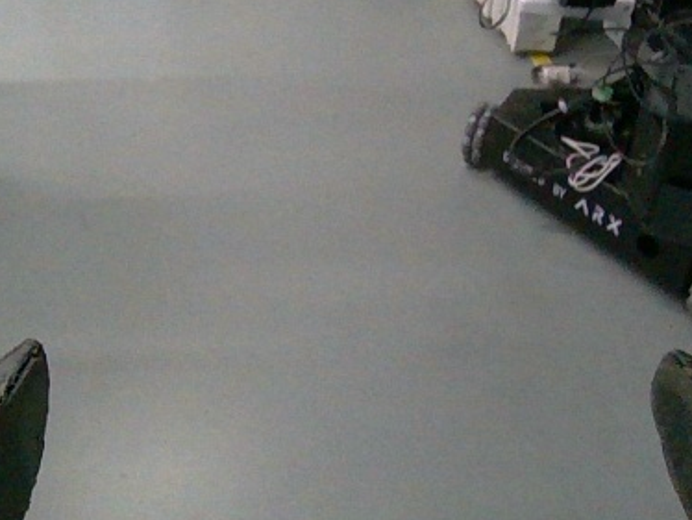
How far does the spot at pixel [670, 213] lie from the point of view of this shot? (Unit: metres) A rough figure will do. ~1.07 metres
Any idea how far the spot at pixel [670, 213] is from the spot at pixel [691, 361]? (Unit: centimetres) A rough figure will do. ~106 centimetres
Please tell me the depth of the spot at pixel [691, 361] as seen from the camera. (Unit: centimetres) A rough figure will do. ~10 centimetres
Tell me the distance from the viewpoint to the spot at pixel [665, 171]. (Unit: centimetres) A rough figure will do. ~104 centimetres
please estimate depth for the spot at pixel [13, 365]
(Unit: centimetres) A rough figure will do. ~9 centimetres
